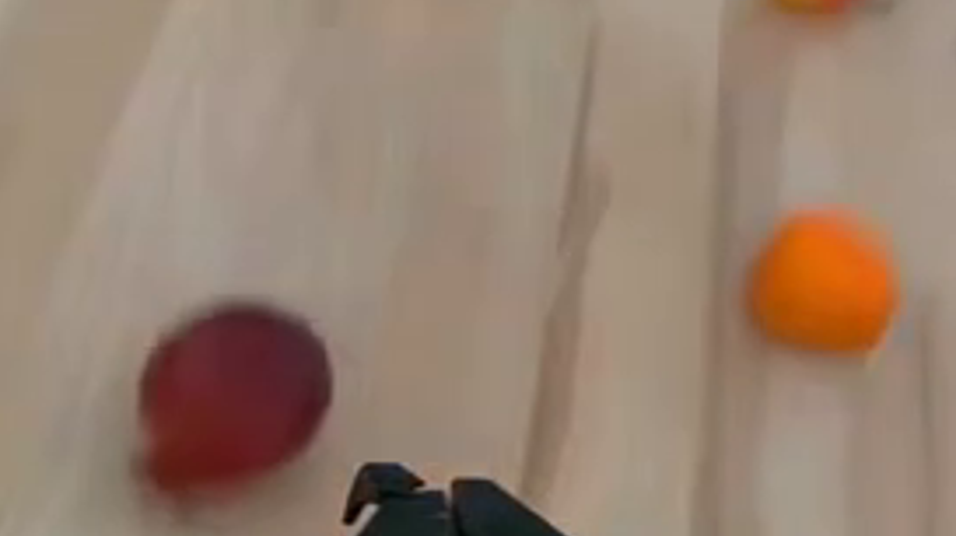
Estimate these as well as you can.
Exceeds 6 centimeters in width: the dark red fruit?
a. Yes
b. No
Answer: b
